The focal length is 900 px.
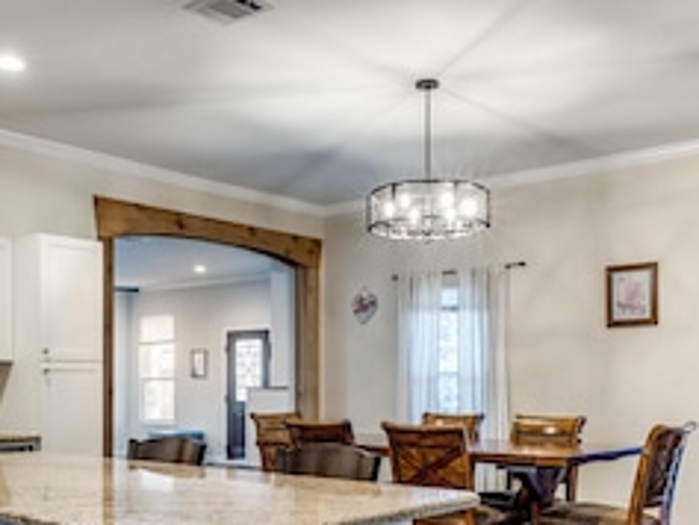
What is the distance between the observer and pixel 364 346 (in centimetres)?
754

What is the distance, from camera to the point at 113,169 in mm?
6193

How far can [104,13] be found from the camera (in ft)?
12.8

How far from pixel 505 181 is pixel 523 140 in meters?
0.94

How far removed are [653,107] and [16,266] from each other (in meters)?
3.75

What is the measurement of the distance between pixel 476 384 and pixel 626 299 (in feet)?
4.09

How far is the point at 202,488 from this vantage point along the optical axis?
2.49m

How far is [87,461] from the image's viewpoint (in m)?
3.24

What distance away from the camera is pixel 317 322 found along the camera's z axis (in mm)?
7764

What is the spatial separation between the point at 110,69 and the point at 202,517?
3110 mm

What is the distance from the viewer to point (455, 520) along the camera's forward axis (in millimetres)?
4045

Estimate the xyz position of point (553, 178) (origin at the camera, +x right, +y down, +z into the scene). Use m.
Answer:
(1.43, -0.56, 6.72)

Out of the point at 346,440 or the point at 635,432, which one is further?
the point at 635,432

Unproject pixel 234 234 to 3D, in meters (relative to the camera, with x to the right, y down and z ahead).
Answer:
(-0.91, -0.19, 7.04)

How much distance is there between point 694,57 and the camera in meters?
4.58

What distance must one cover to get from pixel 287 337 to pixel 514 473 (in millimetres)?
3788

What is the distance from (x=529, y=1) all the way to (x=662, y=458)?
202 cm

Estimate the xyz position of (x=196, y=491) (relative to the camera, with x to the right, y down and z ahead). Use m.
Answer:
(-0.43, 0.64, 2.41)

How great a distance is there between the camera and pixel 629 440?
6.09m
